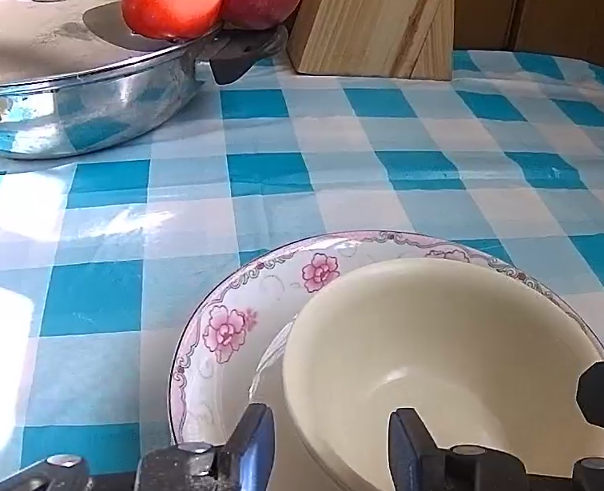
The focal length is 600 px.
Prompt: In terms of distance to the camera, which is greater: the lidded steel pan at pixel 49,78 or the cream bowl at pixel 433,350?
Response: the lidded steel pan

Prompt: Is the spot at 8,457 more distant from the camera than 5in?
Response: yes

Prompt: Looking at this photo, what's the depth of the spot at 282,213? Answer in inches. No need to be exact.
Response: 15in

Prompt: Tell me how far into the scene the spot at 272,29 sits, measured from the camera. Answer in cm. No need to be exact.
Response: 44cm

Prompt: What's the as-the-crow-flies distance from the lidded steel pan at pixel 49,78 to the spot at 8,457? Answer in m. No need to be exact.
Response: 0.23m

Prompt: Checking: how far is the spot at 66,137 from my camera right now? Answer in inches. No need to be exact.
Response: 15in

